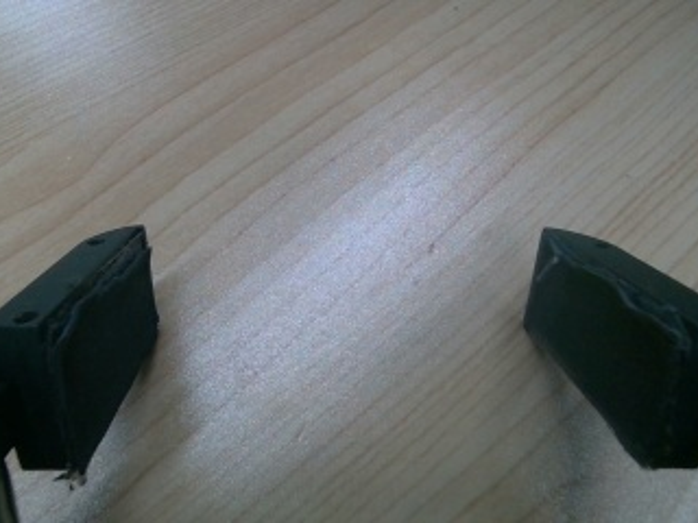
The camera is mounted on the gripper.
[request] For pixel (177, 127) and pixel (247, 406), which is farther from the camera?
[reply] pixel (177, 127)
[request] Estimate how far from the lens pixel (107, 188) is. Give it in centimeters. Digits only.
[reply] 11.4
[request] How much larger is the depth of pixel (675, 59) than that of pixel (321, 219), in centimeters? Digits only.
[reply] 3.3
